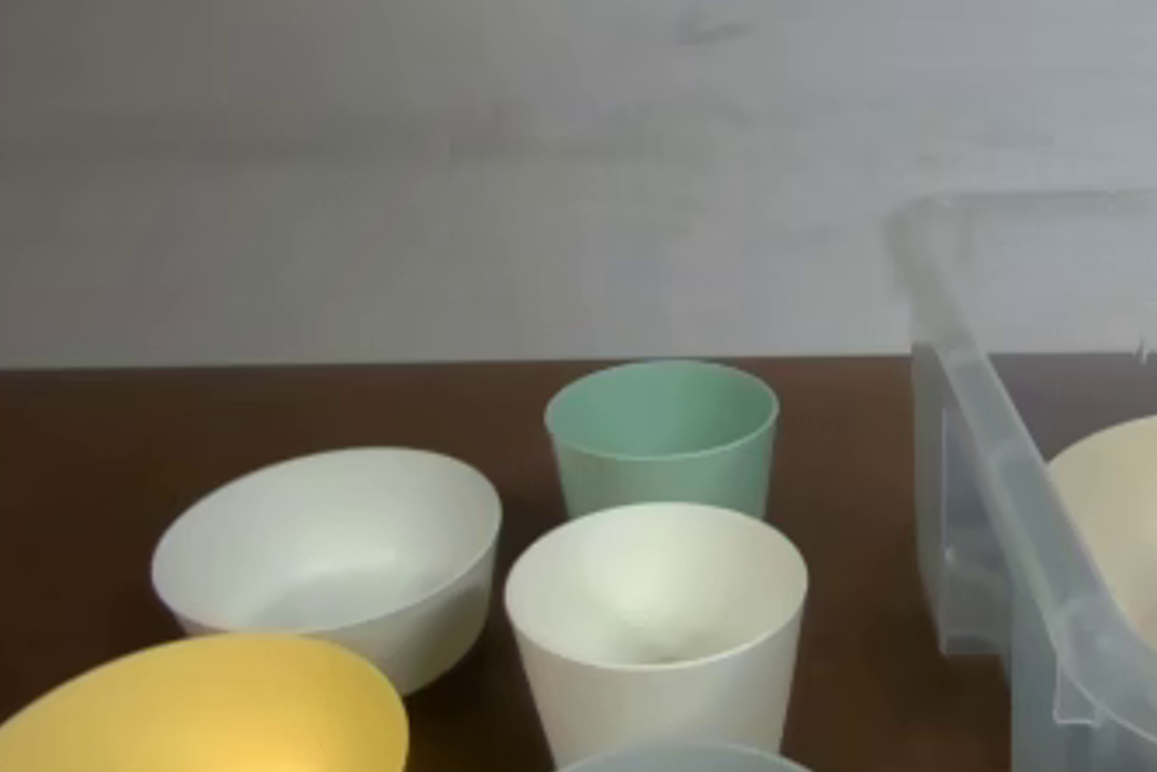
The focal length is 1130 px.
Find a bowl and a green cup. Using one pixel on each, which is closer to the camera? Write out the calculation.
Bowl: pixel (206, 759), depth ≈ 34.2 cm
Green cup: pixel (659, 427), depth ≈ 41.0 cm
Depths: 34.2 < 41.0
Answer: bowl
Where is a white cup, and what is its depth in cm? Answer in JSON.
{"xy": [652, 593], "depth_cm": 33.1}
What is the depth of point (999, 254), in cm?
39.3
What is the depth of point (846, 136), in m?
0.572
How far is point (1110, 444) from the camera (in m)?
0.402
